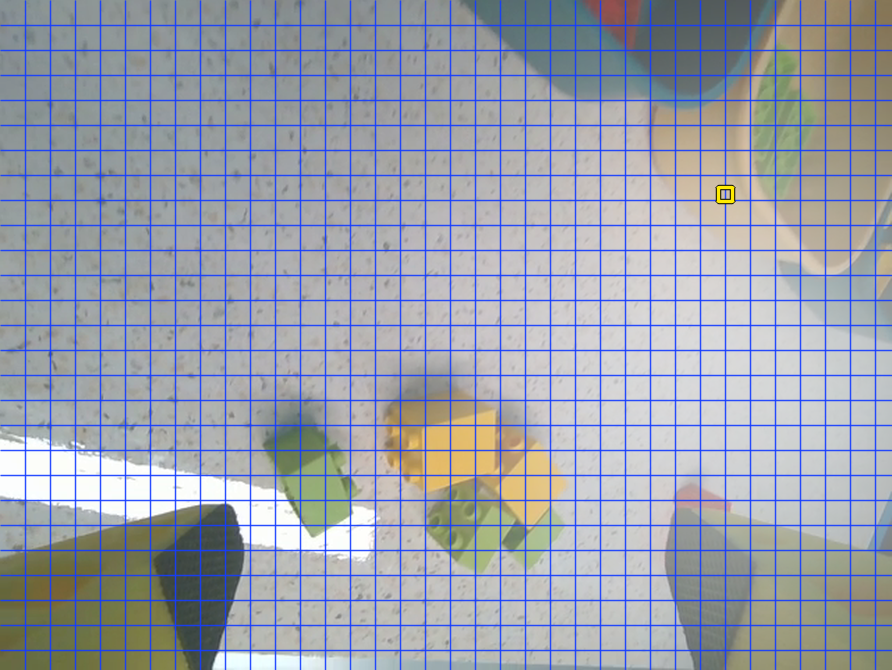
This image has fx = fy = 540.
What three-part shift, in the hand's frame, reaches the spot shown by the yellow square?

right 5.5 inches, up 0.4 inches, forward 8.5 inches

